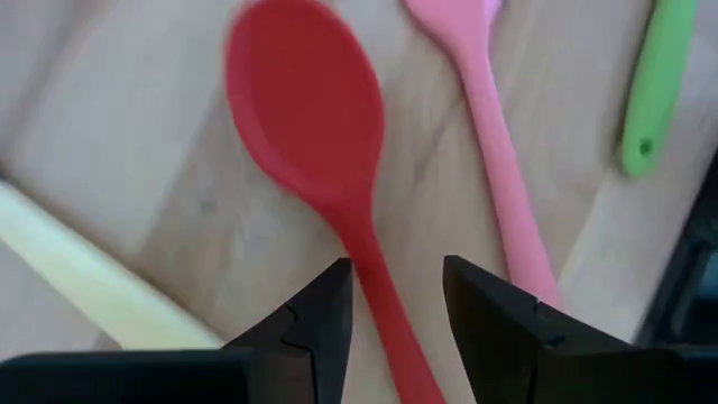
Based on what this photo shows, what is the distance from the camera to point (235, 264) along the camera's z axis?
0.385 feet

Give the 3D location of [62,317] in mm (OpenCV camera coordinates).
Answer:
(-90, 33, 108)

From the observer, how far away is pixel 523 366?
2.51 inches

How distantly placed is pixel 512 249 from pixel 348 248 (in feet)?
0.196

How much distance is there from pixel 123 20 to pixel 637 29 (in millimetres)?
186

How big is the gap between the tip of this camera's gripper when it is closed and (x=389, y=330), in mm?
26

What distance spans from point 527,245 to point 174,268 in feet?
0.395

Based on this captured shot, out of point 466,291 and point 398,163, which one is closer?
point 466,291

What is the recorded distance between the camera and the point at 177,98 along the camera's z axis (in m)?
0.113

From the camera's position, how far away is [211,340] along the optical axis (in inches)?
4.35

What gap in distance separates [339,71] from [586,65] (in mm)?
99

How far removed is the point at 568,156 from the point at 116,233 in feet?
0.526

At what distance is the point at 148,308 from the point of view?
10.5 centimetres

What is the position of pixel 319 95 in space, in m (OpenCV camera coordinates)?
(-0.013, -0.033, 0.110)

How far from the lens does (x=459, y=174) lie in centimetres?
13.1

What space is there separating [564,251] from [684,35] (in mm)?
100

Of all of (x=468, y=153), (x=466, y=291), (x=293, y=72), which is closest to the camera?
(x=466, y=291)

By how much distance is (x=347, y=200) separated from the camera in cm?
11.1

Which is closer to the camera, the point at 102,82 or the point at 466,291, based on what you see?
the point at 466,291

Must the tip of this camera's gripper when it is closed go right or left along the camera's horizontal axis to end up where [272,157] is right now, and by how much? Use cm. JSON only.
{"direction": "left", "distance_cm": 3.6}

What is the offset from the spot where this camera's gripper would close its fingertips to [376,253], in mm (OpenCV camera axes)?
(-5, -3, 11)

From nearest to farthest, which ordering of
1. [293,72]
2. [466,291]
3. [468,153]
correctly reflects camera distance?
[466,291], [293,72], [468,153]

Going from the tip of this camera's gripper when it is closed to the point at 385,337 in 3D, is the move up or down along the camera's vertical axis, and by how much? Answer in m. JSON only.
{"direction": "down", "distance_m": 0.025}

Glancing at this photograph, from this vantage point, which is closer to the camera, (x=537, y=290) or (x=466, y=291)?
(x=466, y=291)

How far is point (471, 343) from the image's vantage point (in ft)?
0.282

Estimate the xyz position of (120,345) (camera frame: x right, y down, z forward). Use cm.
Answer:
(-7.1, 4.1, 10.6)

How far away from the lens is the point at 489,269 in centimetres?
13.5
